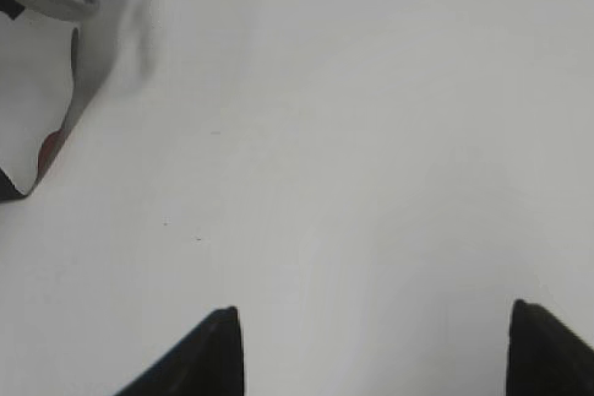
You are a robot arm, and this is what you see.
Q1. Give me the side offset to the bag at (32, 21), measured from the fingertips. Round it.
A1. Left by 9 in

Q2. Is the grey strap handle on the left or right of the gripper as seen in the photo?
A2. Left

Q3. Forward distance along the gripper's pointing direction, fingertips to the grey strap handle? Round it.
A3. About 13 in

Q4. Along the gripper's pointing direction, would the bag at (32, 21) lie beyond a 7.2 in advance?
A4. Yes

